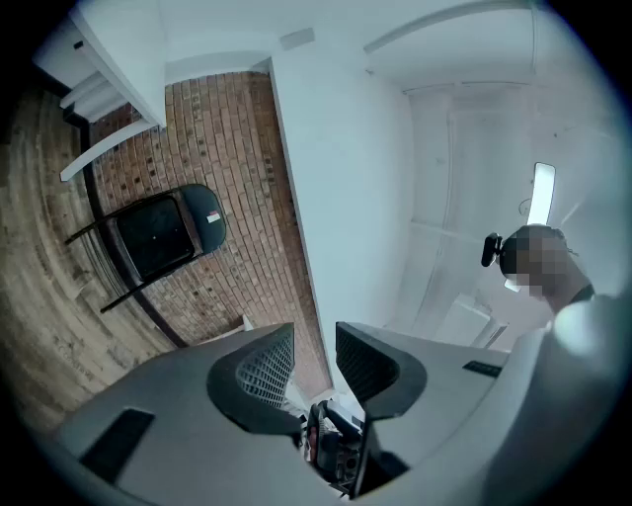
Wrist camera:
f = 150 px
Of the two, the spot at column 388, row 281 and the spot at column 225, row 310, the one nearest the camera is the spot at column 225, row 310.
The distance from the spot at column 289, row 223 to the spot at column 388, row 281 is 174.3 cm.
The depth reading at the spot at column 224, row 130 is 70.7 cm.
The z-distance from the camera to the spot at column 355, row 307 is 182.1 cm.
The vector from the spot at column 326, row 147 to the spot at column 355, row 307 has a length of 177.9 cm.
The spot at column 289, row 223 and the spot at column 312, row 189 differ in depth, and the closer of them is the spot at column 312, row 189.
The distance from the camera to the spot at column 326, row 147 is 94.7 cm.
